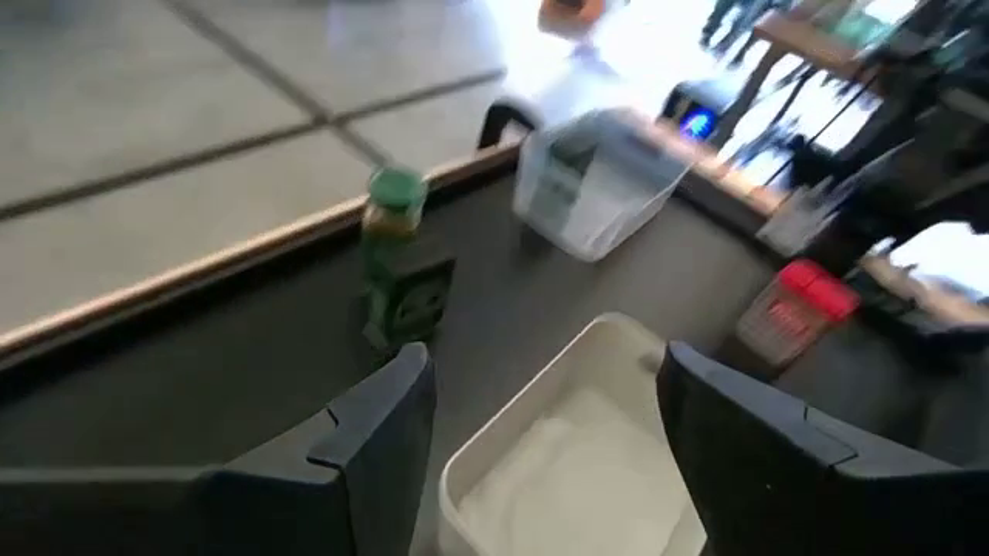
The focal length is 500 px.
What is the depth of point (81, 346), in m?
0.345
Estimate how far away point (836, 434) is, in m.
0.065
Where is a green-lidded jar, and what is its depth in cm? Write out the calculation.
Pixel: (396, 186)
Opposite edges: (362, 218), (417, 229)
Size in the image = sqrt((417 - 362)^2 + (229 - 218)^2) = 56 px
Real size ≈ 4.2 cm
Depth = focal length * real size / size in the image = 500 * 4.2 / 56 = 37.5 cm
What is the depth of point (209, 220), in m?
1.596
